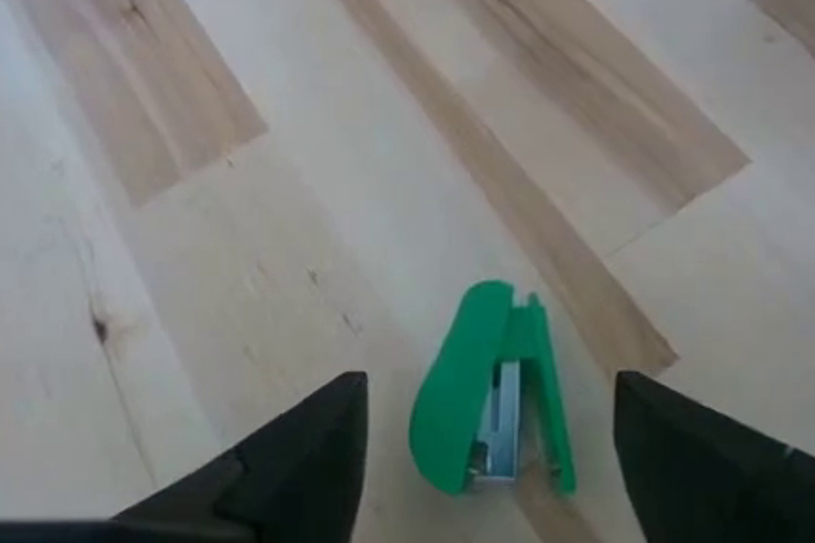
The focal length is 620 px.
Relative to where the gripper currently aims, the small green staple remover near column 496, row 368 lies 0 mm right and 4 mm up.
